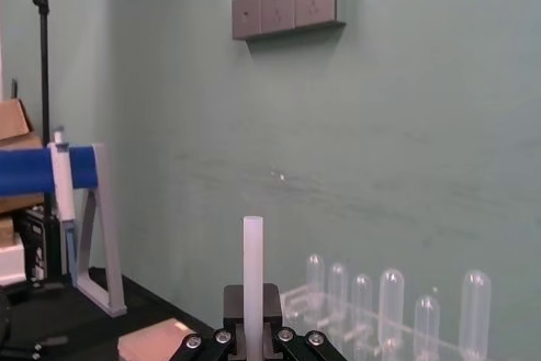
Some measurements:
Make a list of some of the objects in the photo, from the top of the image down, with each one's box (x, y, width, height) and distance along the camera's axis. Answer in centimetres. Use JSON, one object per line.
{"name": "pipette", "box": [305, 255, 20, 74], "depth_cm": 33.3}
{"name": "pipette", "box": [328, 262, 20, 87], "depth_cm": 31.5}

